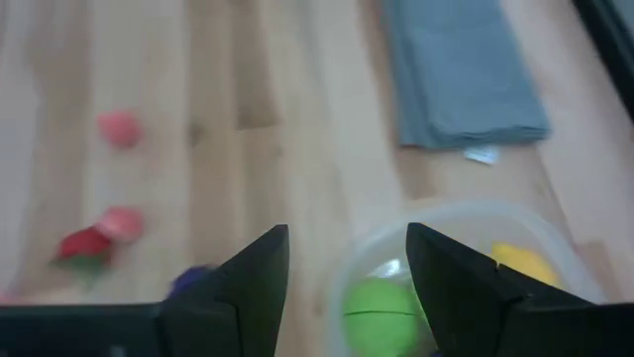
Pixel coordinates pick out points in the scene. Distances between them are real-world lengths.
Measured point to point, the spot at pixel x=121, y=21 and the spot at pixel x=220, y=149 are 182 mm apart.
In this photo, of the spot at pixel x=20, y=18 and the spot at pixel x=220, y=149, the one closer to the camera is the spot at pixel x=220, y=149.
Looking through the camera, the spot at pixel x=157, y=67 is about 307 mm away.
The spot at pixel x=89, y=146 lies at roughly 282 mm from the camera.
